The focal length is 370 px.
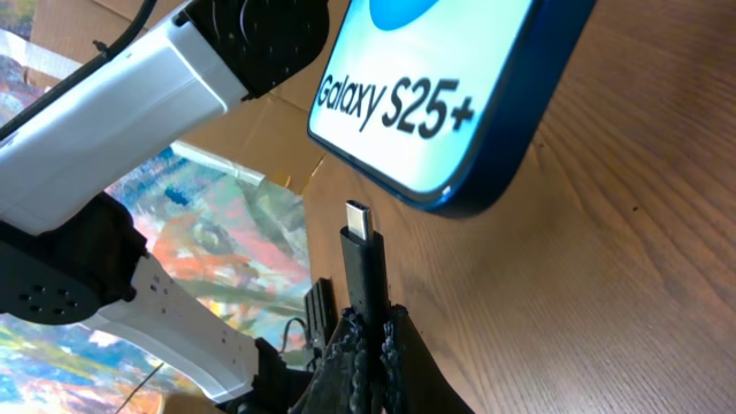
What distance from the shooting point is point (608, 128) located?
0.339m

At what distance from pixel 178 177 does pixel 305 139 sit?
34.7 centimetres

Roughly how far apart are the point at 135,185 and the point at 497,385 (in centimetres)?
97.2

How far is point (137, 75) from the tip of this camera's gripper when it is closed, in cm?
19.0

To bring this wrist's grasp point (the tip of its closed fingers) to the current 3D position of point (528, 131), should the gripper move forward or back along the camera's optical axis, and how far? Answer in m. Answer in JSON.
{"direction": "back", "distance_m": 0.044}

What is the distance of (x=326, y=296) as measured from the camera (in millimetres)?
656

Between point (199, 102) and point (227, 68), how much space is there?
0.028 meters

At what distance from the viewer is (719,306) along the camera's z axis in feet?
0.772

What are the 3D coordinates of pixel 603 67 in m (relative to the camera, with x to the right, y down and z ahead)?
(0.237, -0.137, 0.367)

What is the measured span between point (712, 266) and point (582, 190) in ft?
0.371

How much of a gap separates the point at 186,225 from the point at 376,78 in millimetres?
1110

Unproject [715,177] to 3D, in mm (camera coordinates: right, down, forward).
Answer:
(247, -19, 260)

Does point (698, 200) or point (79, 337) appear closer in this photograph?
point (698, 200)

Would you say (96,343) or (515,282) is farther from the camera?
(96,343)

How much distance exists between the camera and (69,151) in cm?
21.7

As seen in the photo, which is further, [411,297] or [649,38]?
[411,297]

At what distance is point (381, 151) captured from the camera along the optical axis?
0.064m

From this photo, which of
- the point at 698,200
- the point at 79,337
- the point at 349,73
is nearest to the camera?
the point at 349,73

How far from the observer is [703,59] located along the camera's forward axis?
29.4cm

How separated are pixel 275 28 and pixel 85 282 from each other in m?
0.231

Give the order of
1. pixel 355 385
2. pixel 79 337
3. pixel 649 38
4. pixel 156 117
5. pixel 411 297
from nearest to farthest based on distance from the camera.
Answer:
1. pixel 355 385
2. pixel 156 117
3. pixel 649 38
4. pixel 411 297
5. pixel 79 337

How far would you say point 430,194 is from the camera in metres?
0.051

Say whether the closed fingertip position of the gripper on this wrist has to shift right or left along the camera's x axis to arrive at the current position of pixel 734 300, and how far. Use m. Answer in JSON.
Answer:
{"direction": "right", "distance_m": 0.230}

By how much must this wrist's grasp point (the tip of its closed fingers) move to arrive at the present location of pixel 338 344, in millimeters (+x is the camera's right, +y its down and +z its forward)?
(-5, -7, -19)

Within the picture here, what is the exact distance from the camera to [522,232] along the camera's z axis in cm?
37.7

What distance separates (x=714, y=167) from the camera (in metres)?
0.263

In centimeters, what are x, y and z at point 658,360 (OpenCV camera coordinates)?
(19.9, 10.5, 25.0)
